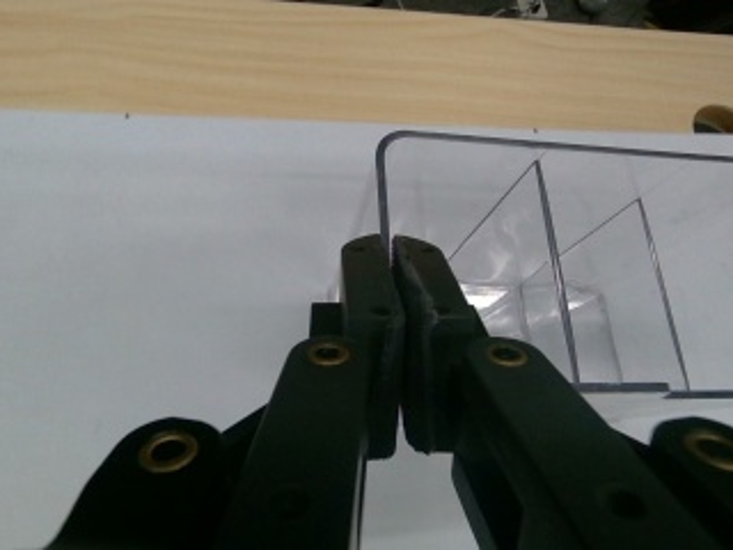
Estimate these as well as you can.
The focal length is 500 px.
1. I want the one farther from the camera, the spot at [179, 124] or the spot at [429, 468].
spot at [179, 124]
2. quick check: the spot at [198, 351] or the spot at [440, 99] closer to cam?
spot at [198, 351]
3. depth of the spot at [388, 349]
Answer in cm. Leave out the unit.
8.6
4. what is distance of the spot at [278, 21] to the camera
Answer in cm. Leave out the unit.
27.8
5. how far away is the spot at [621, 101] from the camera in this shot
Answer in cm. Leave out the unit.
30.5
